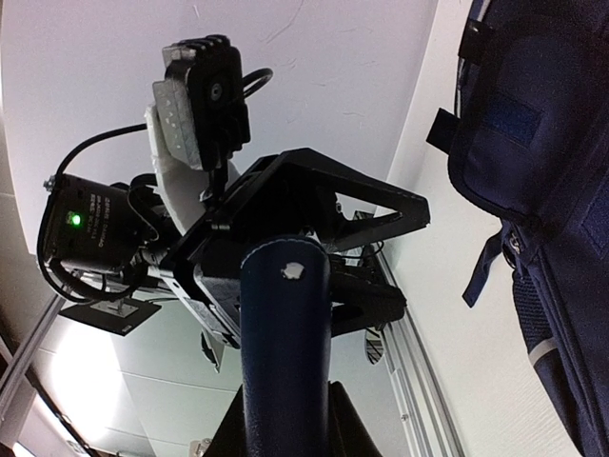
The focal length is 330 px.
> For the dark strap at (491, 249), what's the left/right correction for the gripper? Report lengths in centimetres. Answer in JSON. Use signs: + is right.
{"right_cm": 22.2}
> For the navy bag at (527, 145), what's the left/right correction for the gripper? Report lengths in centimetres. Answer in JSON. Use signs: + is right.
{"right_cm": 12.8}
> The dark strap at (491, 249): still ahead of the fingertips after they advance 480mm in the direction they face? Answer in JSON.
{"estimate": false}
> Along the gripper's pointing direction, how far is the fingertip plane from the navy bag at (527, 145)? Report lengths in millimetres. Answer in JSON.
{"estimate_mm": 94}
